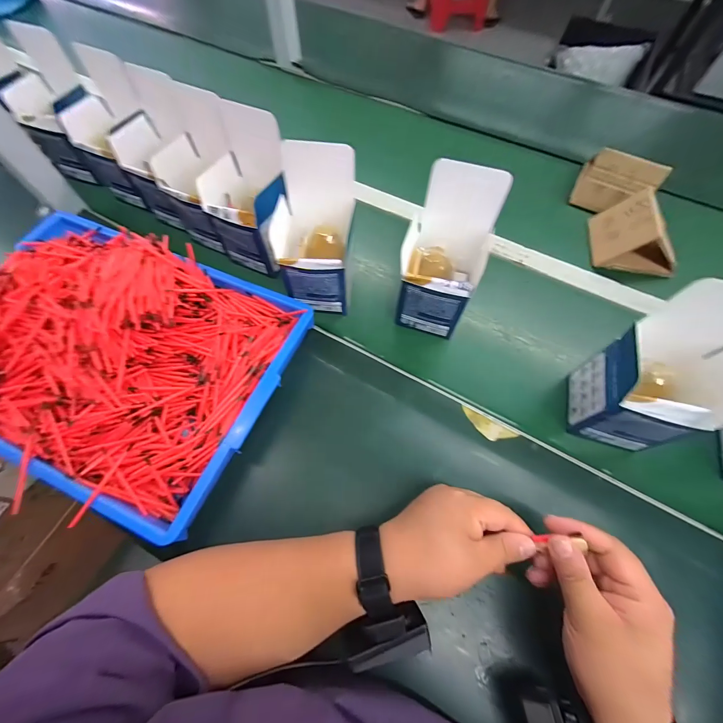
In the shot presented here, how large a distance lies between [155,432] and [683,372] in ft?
1.876

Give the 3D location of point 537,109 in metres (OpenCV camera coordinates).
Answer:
(0.405, -0.580, 0.750)

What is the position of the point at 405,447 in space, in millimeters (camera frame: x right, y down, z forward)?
(53, 103, 392)

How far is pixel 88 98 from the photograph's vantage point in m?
0.490

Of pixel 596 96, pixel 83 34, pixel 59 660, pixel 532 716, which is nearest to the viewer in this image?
pixel 59 660

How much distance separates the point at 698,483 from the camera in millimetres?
392

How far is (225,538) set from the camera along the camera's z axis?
35.1 centimetres

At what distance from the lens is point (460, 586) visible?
25.2 centimetres

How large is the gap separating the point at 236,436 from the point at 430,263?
29.5 cm

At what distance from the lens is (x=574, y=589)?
0.827 feet

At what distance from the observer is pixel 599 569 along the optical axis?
267mm

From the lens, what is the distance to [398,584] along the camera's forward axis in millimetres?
256

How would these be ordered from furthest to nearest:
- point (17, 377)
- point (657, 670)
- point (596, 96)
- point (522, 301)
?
point (596, 96), point (522, 301), point (17, 377), point (657, 670)

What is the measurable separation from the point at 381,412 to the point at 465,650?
0.238m

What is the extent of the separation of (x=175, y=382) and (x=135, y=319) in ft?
0.268

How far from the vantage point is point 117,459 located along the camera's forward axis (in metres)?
0.325

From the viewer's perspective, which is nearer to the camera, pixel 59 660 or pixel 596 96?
pixel 59 660

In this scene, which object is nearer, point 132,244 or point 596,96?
point 132,244

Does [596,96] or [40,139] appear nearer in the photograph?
[40,139]

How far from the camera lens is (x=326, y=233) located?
406 mm

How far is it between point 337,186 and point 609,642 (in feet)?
1.541

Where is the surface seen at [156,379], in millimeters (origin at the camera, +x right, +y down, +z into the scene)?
(-240, 22, 381)

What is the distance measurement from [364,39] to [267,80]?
0.239m
